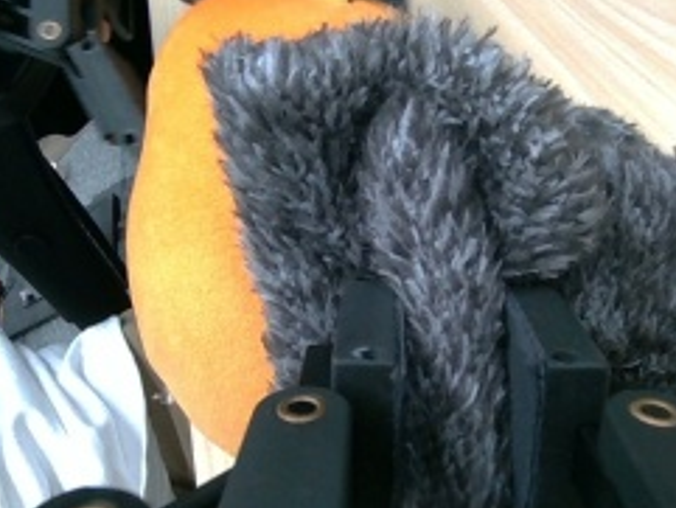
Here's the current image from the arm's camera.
1. Can you tell how far point (203, 383) is from the camera?
Options: 54 millimeters | 117 millimeters
117 millimeters
2. How far from point (203, 383) is point (545, 192)?
Options: 45 millimeters | 72 millimeters
72 millimeters
3. which of point (222, 405) and point (105, 63) does the camera see from farther away
Options: point (222, 405) | point (105, 63)
point (105, 63)
4. For this image, determine the depth of point (253, 147).
Options: 86 millimeters | 184 millimeters
86 millimeters
5. how far is it point (469, 312) to point (155, 436)
Options: 32 millimeters | 67 millimeters | 139 millimeters | 291 millimeters
291 millimeters
